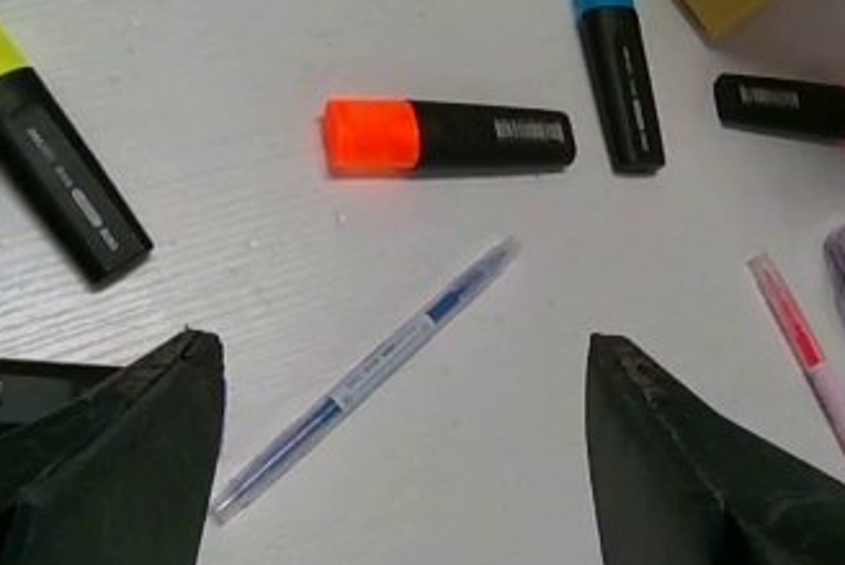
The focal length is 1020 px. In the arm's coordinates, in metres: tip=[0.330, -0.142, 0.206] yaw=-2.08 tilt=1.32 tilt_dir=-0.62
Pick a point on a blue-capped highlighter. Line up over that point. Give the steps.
Blue-capped highlighter: pixel (606, 24)
Going straight down, the gripper lands at: (165, 529)
Offset right in the picture ≈ 0.162 m
Offset up in the picture ≈ 0.221 m
Picture right, in the arm's axes = (cos(yaw), sin(yaw)) = (cos(-2.08), sin(-2.08)) = (-0.487, -0.873)
Picture up, in the arm's axes = (-sin(yaw), cos(yaw)) = (0.873, -0.487)
Move = offset right × picture right + offset up × picture up = 0.162 × (-0.487, -0.873) + 0.221 × (0.873, -0.487) = (0.114, -0.249) m
Goal = tip + move = (0.330, -0.142) + (0.114, -0.249) = (0.444, -0.391) m
Distance to move = √(0.114² + (-0.249)²) = 0.274 m
Lined up before the move (within 0.02 m)? 0.274 ≥ 0.02, so no
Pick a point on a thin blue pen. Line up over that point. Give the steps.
Thin blue pen: pixel (400, 346)
Going straight down, the gripper lands at: (165, 529)
Offset right in the picture ≈ 0.075 m
Offset up in the picture ≈ 0.067 m
Picture right, in the arm's axes = (cos(yaw), sin(yaw)) = (cos(-2.08), sin(-2.08)) = (-0.487, -0.873)
Picture up, in the arm's axes = (-sin(yaw), cos(yaw)) = (0.873, -0.487)
Move = offset right × picture right + offset up × picture up = 0.075 × (-0.487, -0.873) + 0.067 × (0.873, -0.487) = (0.022, -0.098) m
Goal = tip + move = (0.330, -0.142) + (0.022, -0.098) = (0.352, -0.240) m
Distance to move = √(0.022² + (-0.098)²) = 0.100 m
Lined up before the move (within 0.02 m)? 0.100 ≥ 0.02, so no
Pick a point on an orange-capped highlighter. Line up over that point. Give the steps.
Orange-capped highlighter: pixel (372, 135)
Going straight down, the gripper lands at: (165, 529)
Offset right in the picture ≈ 0.056 m
Offset up in the picture ≈ 0.142 m
Picture right, in the arm's axes = (cos(yaw), sin(yaw)) = (cos(-2.08), sin(-2.08)) = (-0.487, -0.873)
Picture up, in the arm's axes = (-sin(yaw), cos(yaw)) = (0.873, -0.487)
Move = offset right × picture right + offset up × picture up = 0.056 × (-0.487, -0.873) + 0.142 × (0.873, -0.487) = (0.097, -0.118) m
Goal = tip + move = (0.330, -0.142) + (0.097, -0.118) = (0.427, -0.260) m
Distance to move = √(0.097² + (-0.118)²) = 0.153 m
Lined up before the move (within 0.02 m)? 0.153 ≥ 0.02, so no
